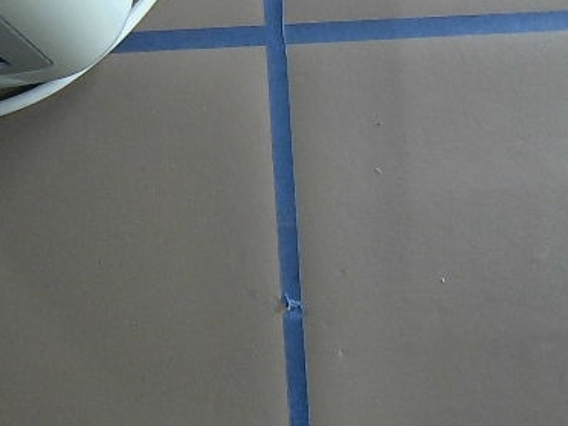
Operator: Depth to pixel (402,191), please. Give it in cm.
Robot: Estimated at 35.5 centimetres.
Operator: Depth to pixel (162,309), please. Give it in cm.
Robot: Estimated at 34.5 centimetres.
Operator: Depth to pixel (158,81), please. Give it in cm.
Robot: Estimated at 34.8 centimetres.
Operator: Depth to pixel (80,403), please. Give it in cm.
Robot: Estimated at 34.1 centimetres.
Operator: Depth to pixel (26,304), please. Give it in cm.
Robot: Estimated at 34.1 centimetres.
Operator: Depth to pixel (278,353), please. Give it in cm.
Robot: Estimated at 34.9 centimetres.
